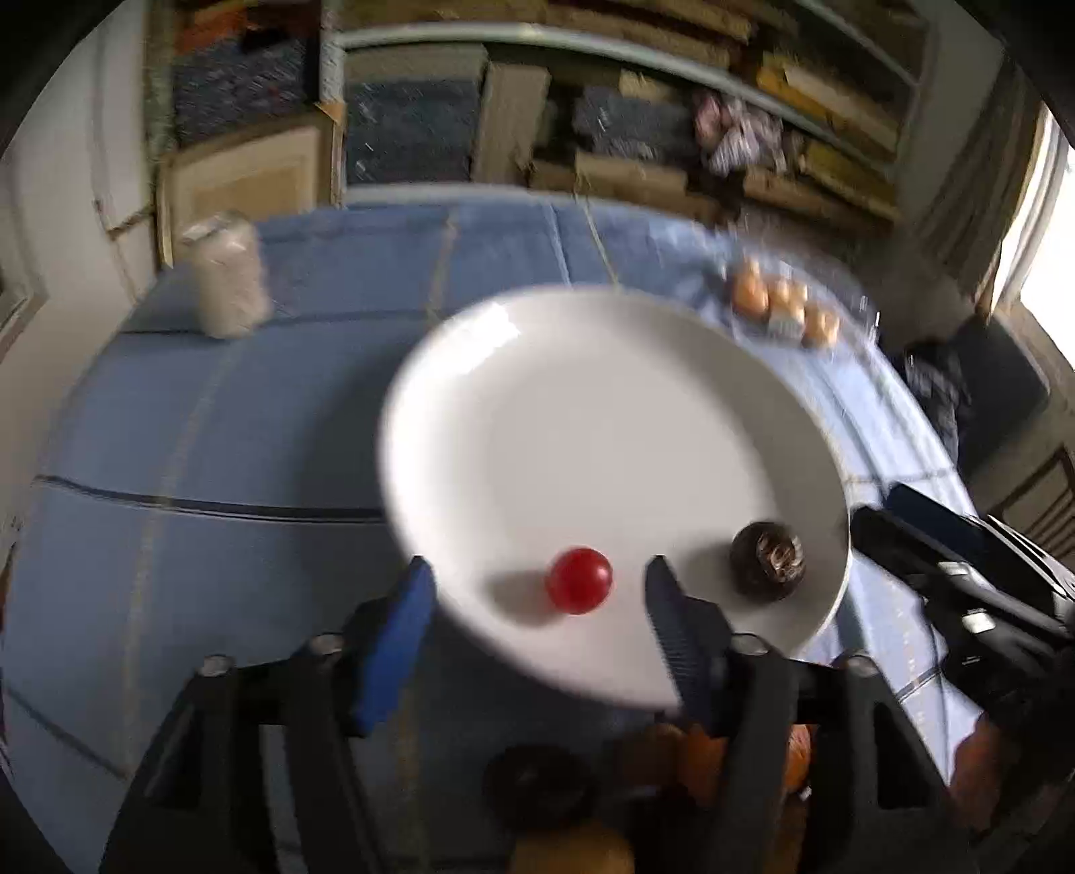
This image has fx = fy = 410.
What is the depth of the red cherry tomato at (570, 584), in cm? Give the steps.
Real size ≈ 2.7 cm
Endpoints: (548, 596), (610, 565)
Apparent size = √((610 − 548)² + (596 − 565)²) = 69 px
Distance = focal length × real size / apparent size = 410 × 2.7 / 69 = 16.0 cm
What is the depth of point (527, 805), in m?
0.100
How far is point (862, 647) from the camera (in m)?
0.170
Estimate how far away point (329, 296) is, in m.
0.287
